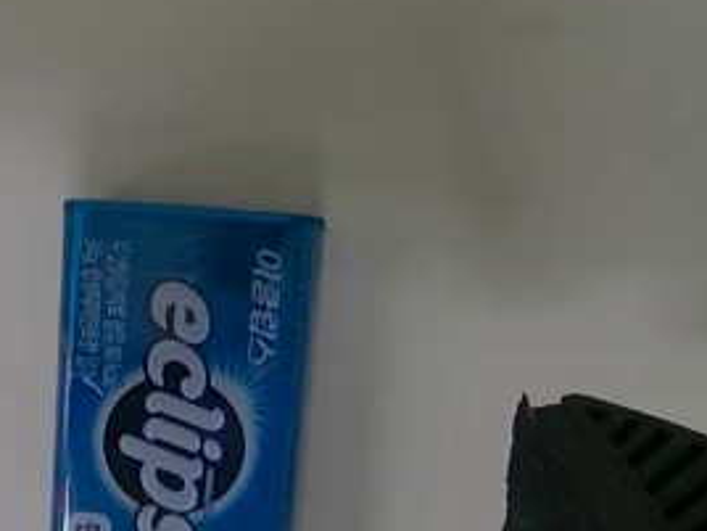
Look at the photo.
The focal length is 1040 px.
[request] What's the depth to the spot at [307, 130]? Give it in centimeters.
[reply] 16.8 centimeters
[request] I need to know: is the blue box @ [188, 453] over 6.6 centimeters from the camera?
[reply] yes
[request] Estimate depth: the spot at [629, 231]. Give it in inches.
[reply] 6.8 inches
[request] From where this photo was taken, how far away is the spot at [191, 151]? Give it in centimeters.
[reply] 16.8 centimeters
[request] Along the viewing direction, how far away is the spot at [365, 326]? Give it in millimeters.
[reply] 171 millimeters
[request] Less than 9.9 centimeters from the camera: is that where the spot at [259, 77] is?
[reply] no
